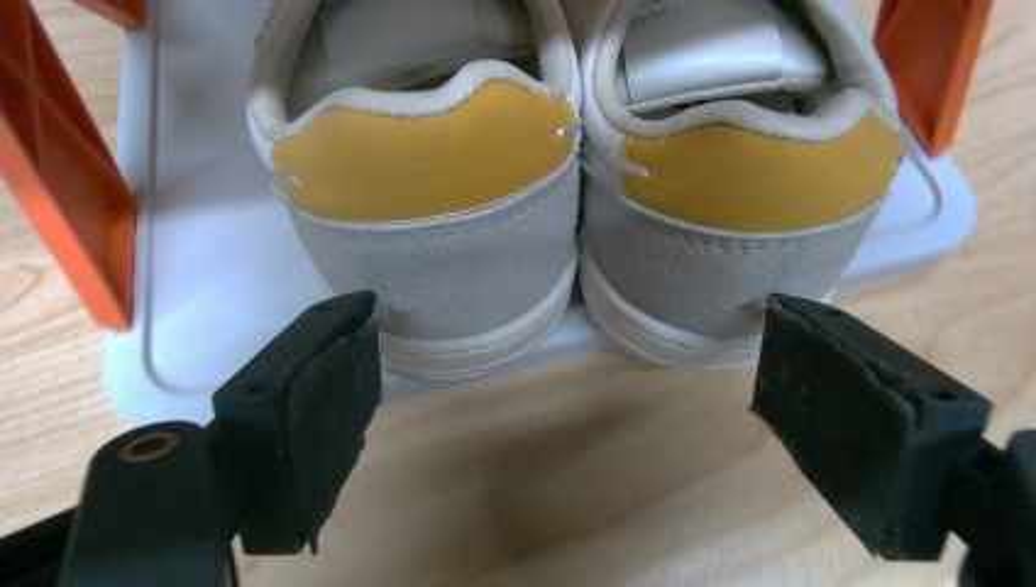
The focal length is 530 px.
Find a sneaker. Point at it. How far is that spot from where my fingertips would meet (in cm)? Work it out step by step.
Where the fingertips would meet: at (563, 329), depth ≈ 11.4 cm
Sneaker: at (416, 94), depth ≈ 7.4 cm
Ahead = object depth - fingertip depth = 7.4 - 11.4 = -4.0 cm
Right of the fingertips ≈ -2.4 cm
Down from the fingertips ≈ -3.5 cm
Total distance = sqrt(ahead^2 + right^2 + down^2) = sqrt((-4.0)^2 + (-2.4)^2 + (-3.5)^2) = 5.8 cm
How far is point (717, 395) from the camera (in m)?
0.14
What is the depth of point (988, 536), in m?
0.06
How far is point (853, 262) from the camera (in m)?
0.15
